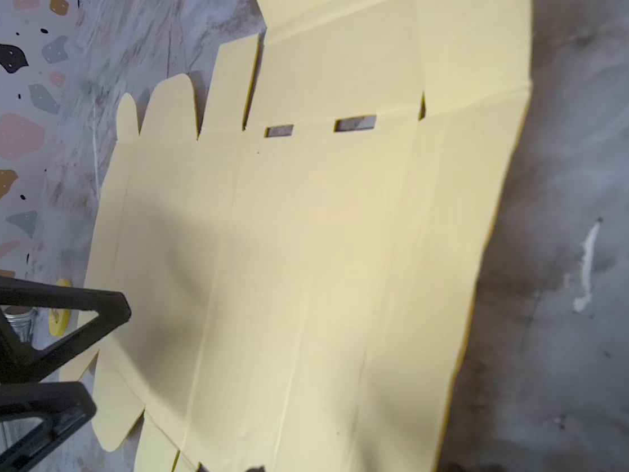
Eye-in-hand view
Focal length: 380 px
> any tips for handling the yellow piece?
Fold gently along the creases, don't bend the flaps.
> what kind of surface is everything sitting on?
It's a mottled grey surface with a worn, marbled look.
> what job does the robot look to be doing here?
It looks like it's about to fold a flat carton blank into a box.
> Need depth of the sheet seen at (319, 287) from the camera. Report lengths in cm. Digits only.
12.8
